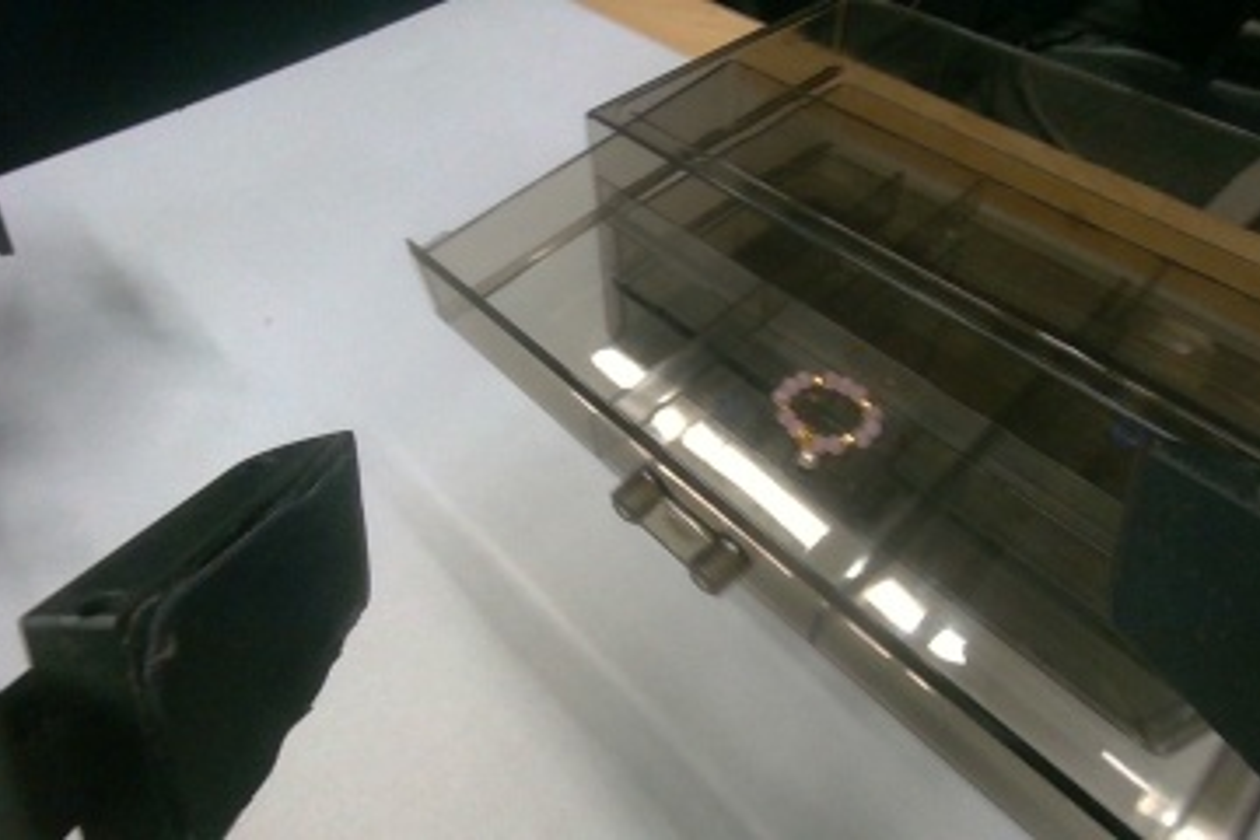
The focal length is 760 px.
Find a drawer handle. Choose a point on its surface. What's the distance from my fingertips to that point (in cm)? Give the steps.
Where the fingertips would meet: pixel (717, 463), depth ≈ 11.2 cm
Drawer handle: pixel (715, 561), depth ≈ 16.4 cm
Ahead = object depth − fingertip depth = 16.4 − 11.2 = 5.2 cm
Right of the fingertips ≈ 0.4 cm
Down from the fingertips ≈ 2.4 cm
Total distance = √(ahead² + right² + down²) = √(5.2² + 0.4² + 2.4²) = 5.7 cm
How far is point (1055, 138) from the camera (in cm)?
26.7
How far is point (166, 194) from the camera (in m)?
0.399
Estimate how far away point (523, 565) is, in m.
0.260
